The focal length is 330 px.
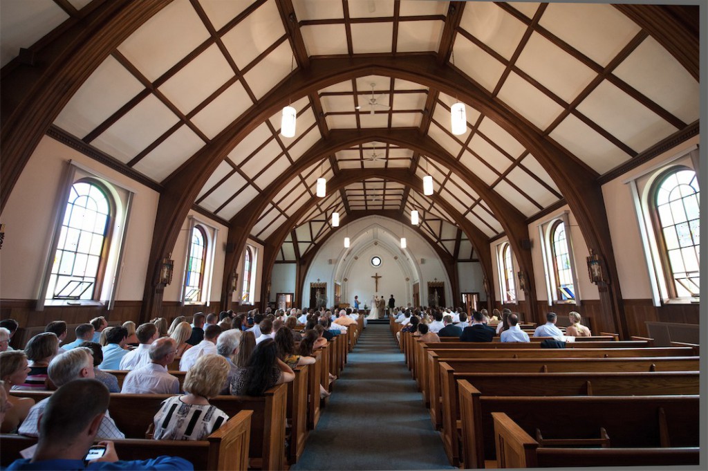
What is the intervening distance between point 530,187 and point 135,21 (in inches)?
346

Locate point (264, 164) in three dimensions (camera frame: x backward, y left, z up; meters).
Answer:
(-9.18, 2.52, 2.00)

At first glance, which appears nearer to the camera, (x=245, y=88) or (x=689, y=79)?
(x=689, y=79)

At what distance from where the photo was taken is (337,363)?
5.62 m

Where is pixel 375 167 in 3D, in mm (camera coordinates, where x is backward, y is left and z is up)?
(-12867, -832, 2701)

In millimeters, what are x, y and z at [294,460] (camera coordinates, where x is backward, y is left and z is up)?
(-2762, 501, -1903)

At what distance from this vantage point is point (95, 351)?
97.3 inches

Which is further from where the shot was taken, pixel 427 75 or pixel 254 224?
pixel 254 224

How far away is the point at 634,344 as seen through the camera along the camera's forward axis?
15.5ft

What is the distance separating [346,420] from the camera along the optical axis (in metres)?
3.67

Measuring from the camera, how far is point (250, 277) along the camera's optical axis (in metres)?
12.5

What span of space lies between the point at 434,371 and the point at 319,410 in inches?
55.7

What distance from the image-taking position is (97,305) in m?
5.57

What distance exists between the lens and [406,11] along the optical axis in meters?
6.03

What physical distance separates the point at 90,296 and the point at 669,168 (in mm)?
10002

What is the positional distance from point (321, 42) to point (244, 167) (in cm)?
364

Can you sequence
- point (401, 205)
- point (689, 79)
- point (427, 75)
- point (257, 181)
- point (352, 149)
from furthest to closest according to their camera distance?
point (401, 205) → point (352, 149) → point (257, 181) → point (427, 75) → point (689, 79)

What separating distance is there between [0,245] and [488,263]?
13157 millimetres

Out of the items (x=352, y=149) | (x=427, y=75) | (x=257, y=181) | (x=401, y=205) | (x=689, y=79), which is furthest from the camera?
(x=401, y=205)

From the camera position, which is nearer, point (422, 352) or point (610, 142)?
point (422, 352)

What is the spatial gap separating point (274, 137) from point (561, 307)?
341 inches

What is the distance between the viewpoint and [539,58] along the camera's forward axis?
553 cm

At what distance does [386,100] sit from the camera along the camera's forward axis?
8.81 metres
